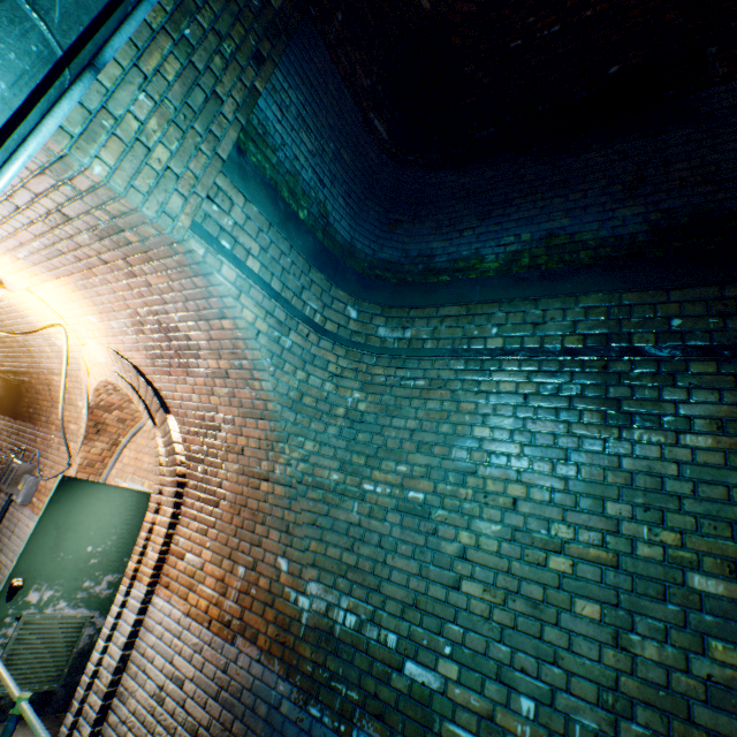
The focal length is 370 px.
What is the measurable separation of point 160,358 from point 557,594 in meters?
3.88

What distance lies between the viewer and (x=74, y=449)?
5492mm

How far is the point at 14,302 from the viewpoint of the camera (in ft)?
15.1

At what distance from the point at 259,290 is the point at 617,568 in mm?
2953

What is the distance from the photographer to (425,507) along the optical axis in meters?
2.72

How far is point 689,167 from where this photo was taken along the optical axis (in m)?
2.85

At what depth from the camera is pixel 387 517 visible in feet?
9.29

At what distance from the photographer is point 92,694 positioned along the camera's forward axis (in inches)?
132

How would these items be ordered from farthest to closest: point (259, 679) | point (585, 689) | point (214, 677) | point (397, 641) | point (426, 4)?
point (426, 4), point (214, 677), point (259, 679), point (397, 641), point (585, 689)

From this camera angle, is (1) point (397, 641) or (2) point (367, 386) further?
(2) point (367, 386)

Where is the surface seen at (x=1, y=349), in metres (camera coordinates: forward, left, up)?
(6.45, 6.42, 0.33)

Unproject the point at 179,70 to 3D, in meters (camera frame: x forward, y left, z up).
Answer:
(2.20, 1.13, 1.78)

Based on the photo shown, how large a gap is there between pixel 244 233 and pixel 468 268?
2.01 meters

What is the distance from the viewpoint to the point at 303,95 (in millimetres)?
3246

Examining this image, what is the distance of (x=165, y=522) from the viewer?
3783 mm

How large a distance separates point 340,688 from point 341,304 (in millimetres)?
3001

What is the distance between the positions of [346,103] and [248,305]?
2.50 m

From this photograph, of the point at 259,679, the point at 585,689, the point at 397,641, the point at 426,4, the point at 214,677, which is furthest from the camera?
the point at 426,4

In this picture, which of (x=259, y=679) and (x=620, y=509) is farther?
(x=259, y=679)

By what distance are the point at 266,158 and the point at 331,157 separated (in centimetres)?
89

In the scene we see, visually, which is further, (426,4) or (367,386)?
(426,4)

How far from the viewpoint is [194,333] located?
322cm

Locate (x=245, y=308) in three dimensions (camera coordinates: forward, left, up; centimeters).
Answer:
(279, 93, 46)
